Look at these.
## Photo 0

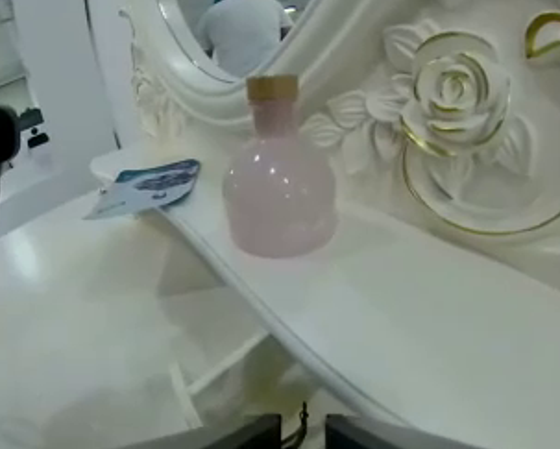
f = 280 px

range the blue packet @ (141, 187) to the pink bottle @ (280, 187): 216mm
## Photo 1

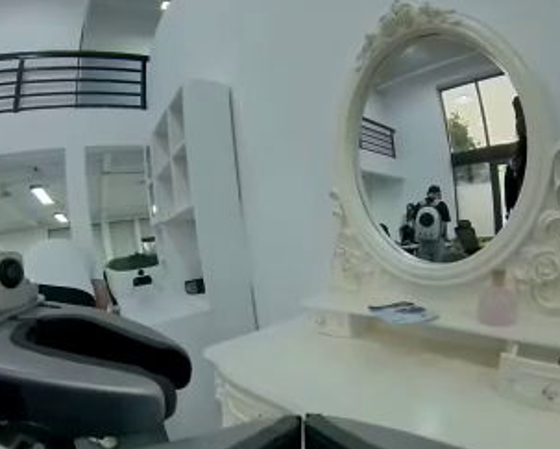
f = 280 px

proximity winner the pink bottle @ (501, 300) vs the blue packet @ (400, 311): the pink bottle
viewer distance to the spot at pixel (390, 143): 726mm
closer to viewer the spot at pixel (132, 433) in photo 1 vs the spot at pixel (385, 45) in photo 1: the spot at pixel (132, 433) in photo 1
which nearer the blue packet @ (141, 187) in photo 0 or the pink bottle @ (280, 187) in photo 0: the pink bottle
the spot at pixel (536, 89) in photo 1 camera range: 394mm
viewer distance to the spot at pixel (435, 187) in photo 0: 170mm
